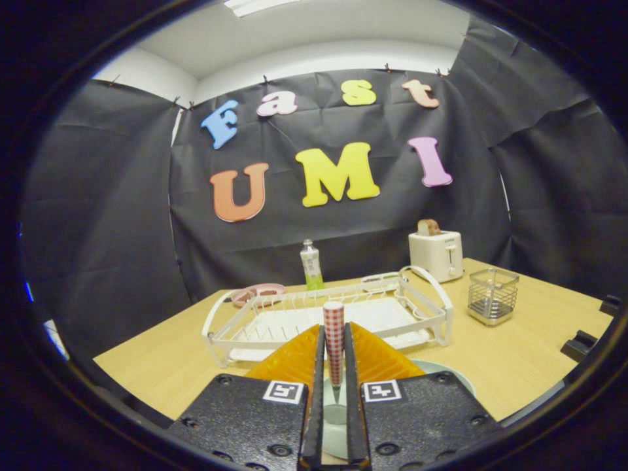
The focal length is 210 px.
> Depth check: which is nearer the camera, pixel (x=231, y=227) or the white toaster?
the white toaster
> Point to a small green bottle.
(x=311, y=265)
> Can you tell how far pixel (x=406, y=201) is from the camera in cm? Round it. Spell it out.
eighty-four centimetres
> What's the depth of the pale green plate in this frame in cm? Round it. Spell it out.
nineteen centimetres
